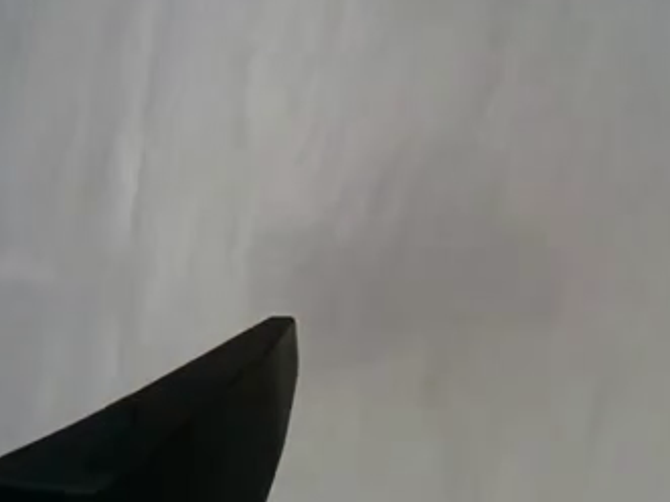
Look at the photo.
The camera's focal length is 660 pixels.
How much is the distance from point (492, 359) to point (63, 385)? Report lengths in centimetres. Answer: Roughly 13.7 centimetres.
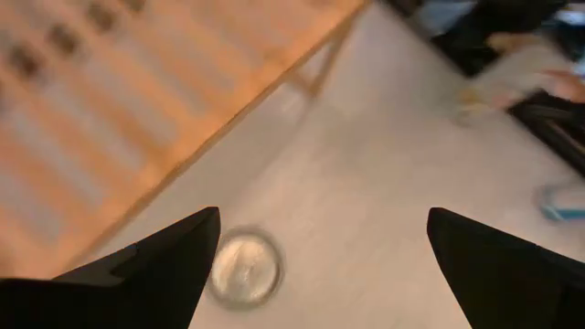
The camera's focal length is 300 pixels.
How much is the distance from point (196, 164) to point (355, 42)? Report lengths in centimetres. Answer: Roughly 29.2 centimetres.
